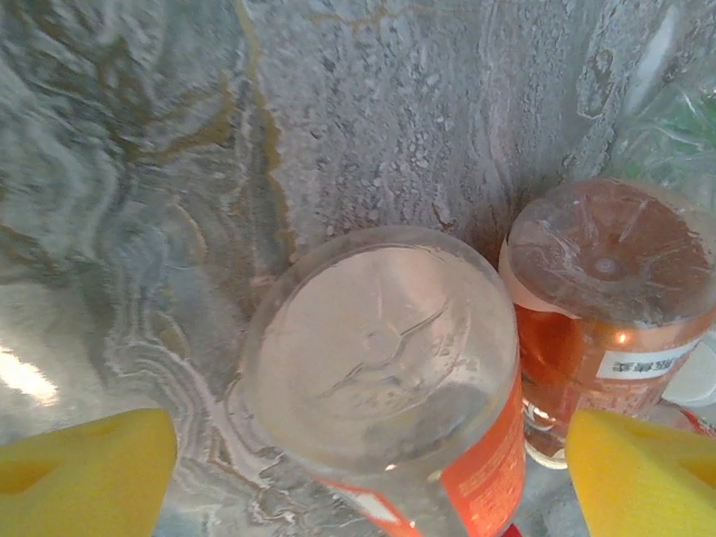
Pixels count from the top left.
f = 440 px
How far does the spot at pixel (665, 282) lie from the point of view of this shot? Roughly is fine. Write numbers in words. Eleven centimetres
what is distance of the copper-coloured bottle at (610, 303) to the camera
Roughly is fine. Write numbers in words. Eleven centimetres
distance from camera to the spot at pixel (228, 388)? Roughly is fine. Write numbers in words. Thirteen centimetres
how far between the spot at pixel (665, 282) and the spot at pixel (679, 388)
Roughly is fine. Write numbers in words. Seventeen centimetres
What's the camera's distance to the spot at pixel (327, 413)? Roughly is fine. Write numbers in words. Nine centimetres
depth of the spot at pixel (90, 197)
Roughly is fine. Write numbers in words. Nine centimetres
